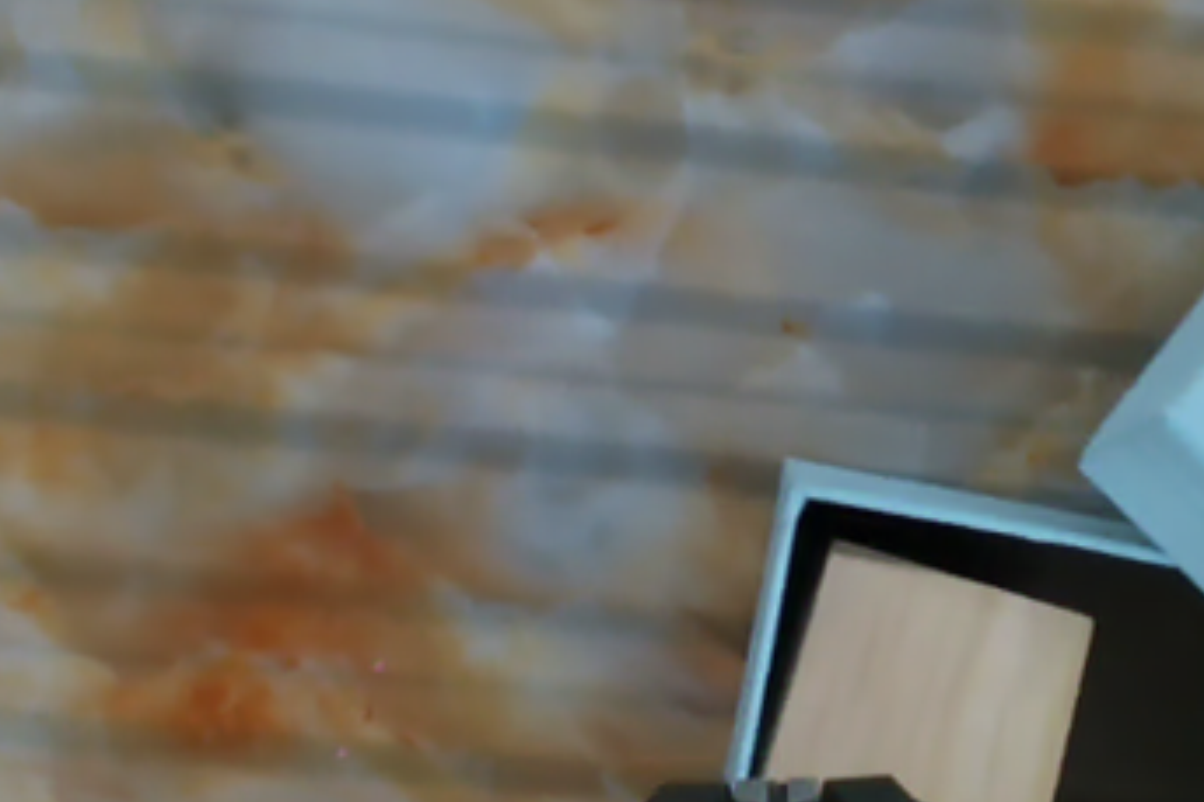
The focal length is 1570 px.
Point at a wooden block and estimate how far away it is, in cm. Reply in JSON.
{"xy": [936, 674], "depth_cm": 33.1}
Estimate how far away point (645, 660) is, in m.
0.392
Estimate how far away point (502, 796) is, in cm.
39.3
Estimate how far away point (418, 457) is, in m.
0.388
